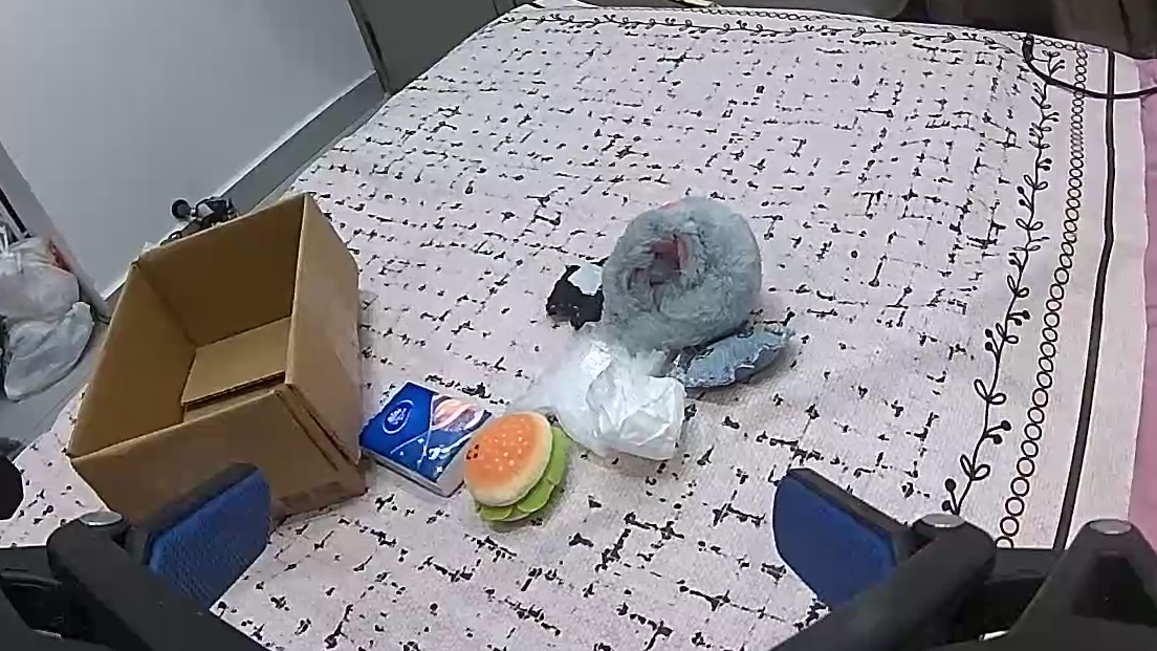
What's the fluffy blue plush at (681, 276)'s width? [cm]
8.3 cm.

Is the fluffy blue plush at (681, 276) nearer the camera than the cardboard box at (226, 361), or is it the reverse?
The fluffy blue plush.

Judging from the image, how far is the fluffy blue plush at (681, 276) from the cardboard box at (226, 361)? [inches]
13.8 in.

